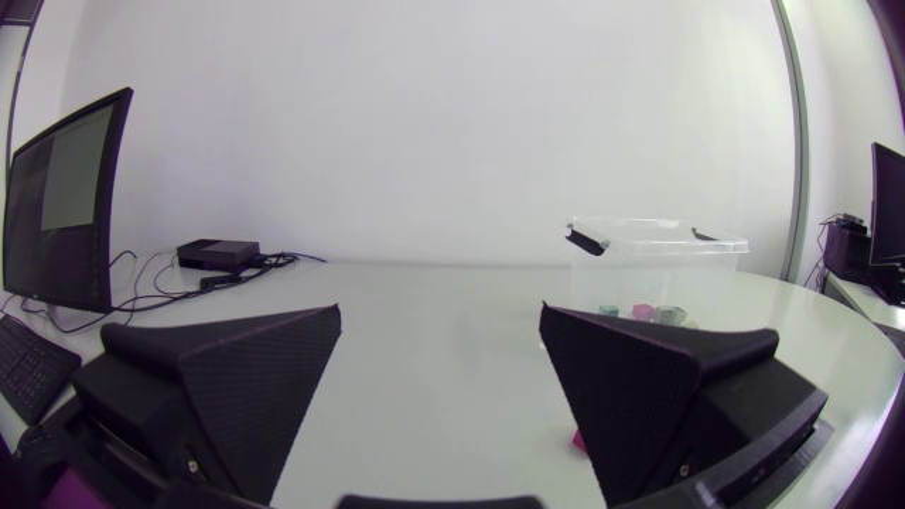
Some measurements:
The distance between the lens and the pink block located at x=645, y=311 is 360mm.
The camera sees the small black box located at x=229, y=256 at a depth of 668mm.
